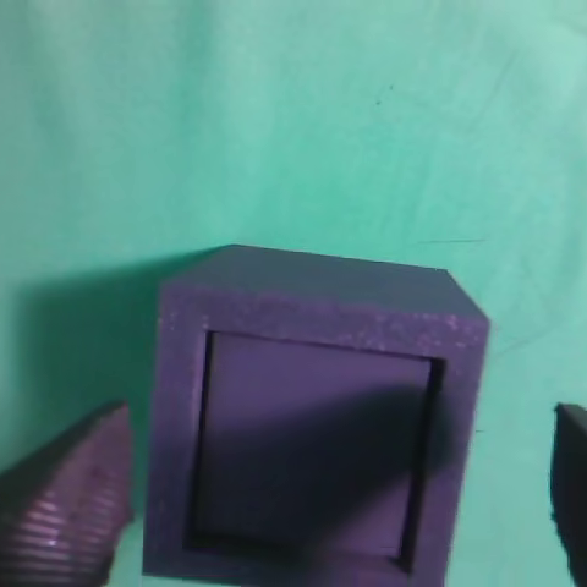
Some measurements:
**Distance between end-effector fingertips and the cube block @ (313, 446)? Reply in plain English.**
From the end effector fingertips to the cube block @ (313, 446) it is 2 in.

